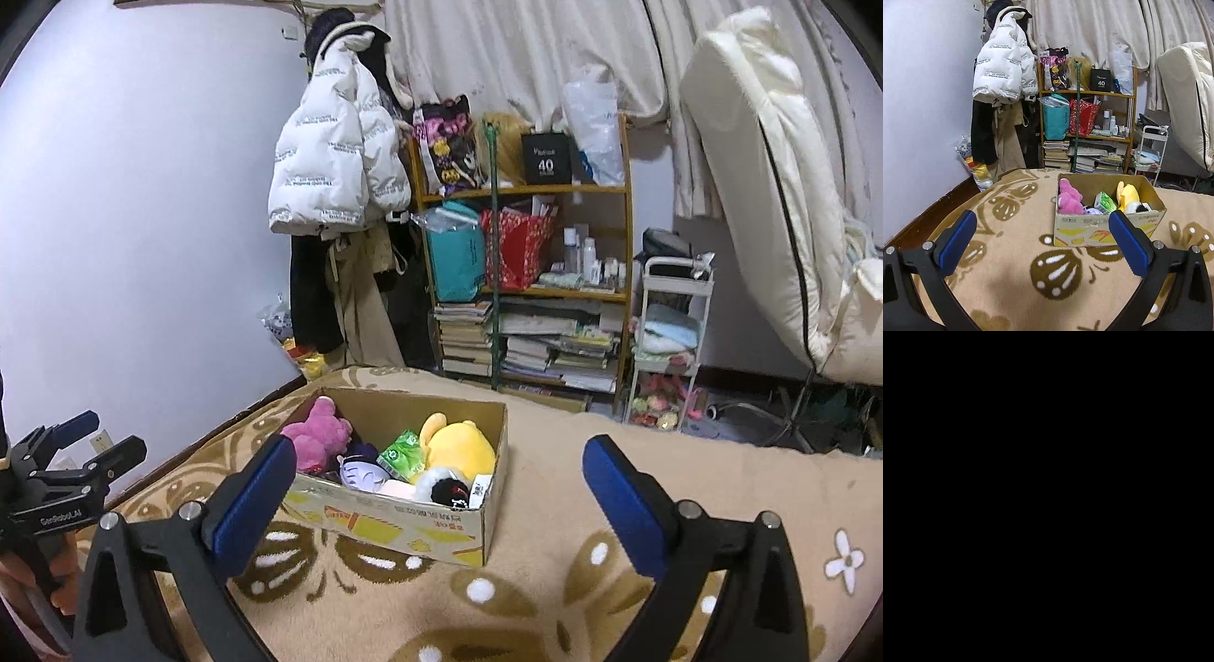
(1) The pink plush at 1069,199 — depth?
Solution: Approx. 315 millimetres.
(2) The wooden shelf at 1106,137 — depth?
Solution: Approx. 1082 millimetres.
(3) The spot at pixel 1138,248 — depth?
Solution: Approx. 64 millimetres.
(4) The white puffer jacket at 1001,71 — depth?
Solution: Approx. 728 millimetres.
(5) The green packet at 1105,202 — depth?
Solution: Approx. 368 millimetres.
